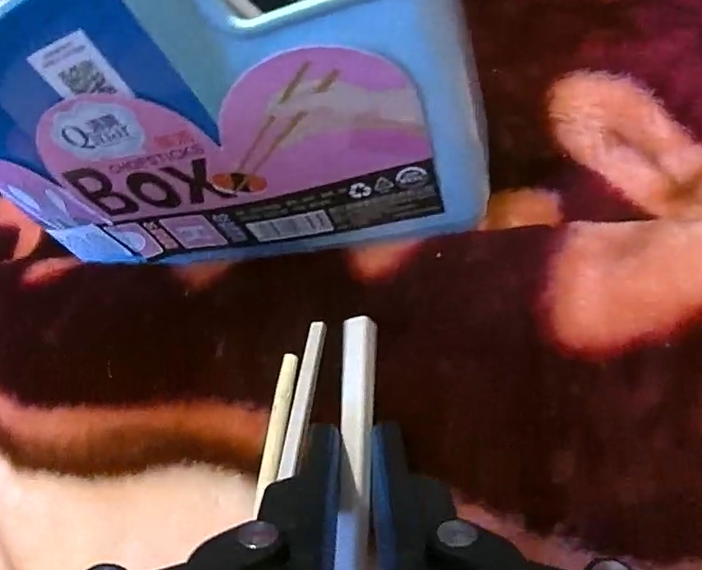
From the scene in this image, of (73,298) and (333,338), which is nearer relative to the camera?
(333,338)

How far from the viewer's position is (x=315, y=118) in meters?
0.117

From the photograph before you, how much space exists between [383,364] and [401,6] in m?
0.089

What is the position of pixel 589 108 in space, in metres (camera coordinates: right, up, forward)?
(0.090, 0.068, 0.168)

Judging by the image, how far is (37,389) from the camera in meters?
0.172

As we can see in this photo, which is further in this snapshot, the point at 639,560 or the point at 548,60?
the point at 548,60

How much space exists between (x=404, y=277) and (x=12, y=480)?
168 mm

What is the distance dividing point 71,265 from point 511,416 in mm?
201

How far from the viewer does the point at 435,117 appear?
0.120m

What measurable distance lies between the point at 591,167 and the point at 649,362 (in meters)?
0.086

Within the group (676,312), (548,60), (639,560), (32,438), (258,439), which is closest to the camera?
(639,560)

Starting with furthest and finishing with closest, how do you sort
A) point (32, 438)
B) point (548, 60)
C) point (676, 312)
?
point (548, 60), point (32, 438), point (676, 312)

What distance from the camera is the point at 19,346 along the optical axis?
19.1 centimetres

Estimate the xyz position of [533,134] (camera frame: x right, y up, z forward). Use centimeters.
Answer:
(6.8, 5.8, 17.6)

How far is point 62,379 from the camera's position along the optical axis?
170 mm

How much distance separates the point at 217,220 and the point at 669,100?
6.75 inches

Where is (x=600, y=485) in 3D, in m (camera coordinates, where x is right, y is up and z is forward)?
(0.058, -0.046, 0.099)

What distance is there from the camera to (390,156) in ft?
0.422

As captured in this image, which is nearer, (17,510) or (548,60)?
(17,510)

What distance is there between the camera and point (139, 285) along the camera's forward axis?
18.2 centimetres

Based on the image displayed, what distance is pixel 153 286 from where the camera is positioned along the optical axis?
179mm

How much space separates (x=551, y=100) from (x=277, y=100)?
116mm

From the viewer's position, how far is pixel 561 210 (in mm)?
163
